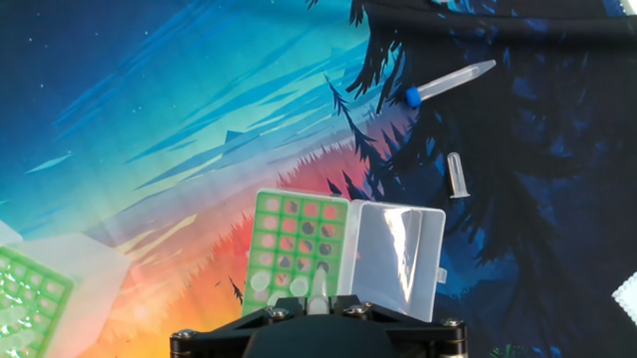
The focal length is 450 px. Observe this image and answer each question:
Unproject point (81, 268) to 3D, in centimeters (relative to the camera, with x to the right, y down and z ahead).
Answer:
(-30.1, 10.3, 56.2)

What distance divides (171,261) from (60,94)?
0.811 feet

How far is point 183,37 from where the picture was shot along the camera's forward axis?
545 millimetres

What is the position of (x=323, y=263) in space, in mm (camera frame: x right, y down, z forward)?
(1, 70, 407)

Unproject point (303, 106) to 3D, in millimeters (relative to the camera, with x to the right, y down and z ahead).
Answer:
(-24, -95, 540)

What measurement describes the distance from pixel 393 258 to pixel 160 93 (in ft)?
1.119

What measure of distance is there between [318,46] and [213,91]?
0.138m

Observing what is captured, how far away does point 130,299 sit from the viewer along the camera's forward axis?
561 mm

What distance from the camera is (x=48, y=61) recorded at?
55.7cm

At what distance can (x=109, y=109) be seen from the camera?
0.554 m

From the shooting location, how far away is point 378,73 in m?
0.532

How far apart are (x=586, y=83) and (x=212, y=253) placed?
484mm

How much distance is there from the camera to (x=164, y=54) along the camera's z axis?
54.7 centimetres

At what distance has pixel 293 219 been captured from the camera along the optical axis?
409 millimetres

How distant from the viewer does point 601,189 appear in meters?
0.522

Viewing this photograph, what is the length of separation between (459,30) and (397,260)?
270 millimetres

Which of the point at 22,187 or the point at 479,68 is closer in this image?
the point at 479,68

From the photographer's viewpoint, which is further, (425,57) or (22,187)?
(22,187)

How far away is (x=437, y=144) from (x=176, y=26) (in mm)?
344

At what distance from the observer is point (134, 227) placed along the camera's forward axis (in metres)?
0.558
